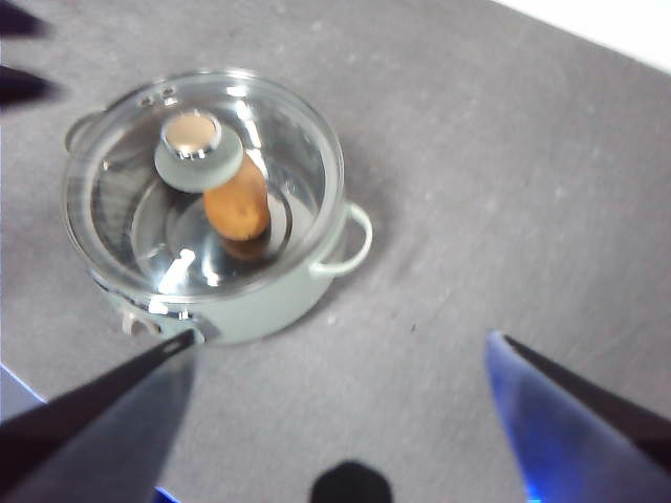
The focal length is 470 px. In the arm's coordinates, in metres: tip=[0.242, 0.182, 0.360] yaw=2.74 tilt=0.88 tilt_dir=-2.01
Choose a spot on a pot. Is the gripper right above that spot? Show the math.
Pot: pixel (262, 303)
Spot straight below the gripper: (318, 462)
Offset right in the image ≈ -0.054 m
Offset up in the image ≈ 0.111 m
Image right, in the arm's axes = (cos(yaw), sin(yaw)) = (cos(2.74), sin(2.74)) = (-0.920, 0.391)
Image up, in the arm's axes = (-sin(yaw), cos(yaw)) = (-0.391, -0.920)
Move = offset right × image right + offset up × image up = -0.054 × (-0.920, 0.391) + 0.111 × (-0.391, -0.920) = (0.006, -0.123) m
New position = tip + move = (0.242, 0.182) + (0.006, -0.123) = (0.248, 0.059) m
Length of the move = √(0.006² + (-0.123)²) = 0.123 m
Lined up (within 0.02 m)? 0.123 ≥ 0.02, so no
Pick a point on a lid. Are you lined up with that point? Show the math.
Lid: pixel (293, 135)
Spot straight below the gripper: (318, 462)
Offset right in the image ≈ -0.039 m
Offset up in the image ≈ 0.288 m
Image right, in the arm's axes = (cos(yaw), sin(yaw)) = (cos(2.74), sin(2.74)) = (-0.920, 0.391)
Image up, in the arm's axes = (-sin(yaw), cos(yaw)) = (-0.391, -0.920)
Move = offset right × image right + offset up × image up = -0.039 × (-0.920, 0.391) + 0.288 × (-0.391, -0.920) = (-0.077, -0.280) m
New position = tip + move = (0.242, 0.182) + (-0.077, -0.280) = (0.165, -0.098) m
Length of the move = √((-0.077)² + (-0.280)²) = 0.290 m
Lined up (within 0.02 m)? 0.290 ≥ 0.02, so no
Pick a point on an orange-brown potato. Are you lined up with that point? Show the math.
Orange-brown potato: pixel (238, 208)
Spot straight below the gripper: (318, 462)
Offset right in the image ≈ -0.085 m
Offset up in the image ≈ 0.207 m
Image right, in the arm's axes = (cos(yaw), sin(yaw)) = (cos(2.74), sin(2.74)) = (-0.920, 0.391)
Image up, in the arm's axes = (-sin(yaw), cos(yaw)) = (-0.391, -0.920)
Move = offset right × image right + offset up × image up = -0.085 × (-0.920, 0.391) + 0.207 × (-0.391, -0.920) = (-0.003, -0.224) m
New position = tip + move = (0.242, 0.182) + (-0.003, -0.224) = (0.239, -0.042) m
Length of the move = √((-0.003)² + (-0.224)²) = 0.224 m
Lined up (within 0.02 m)? 0.224 ≥ 0.02, so no
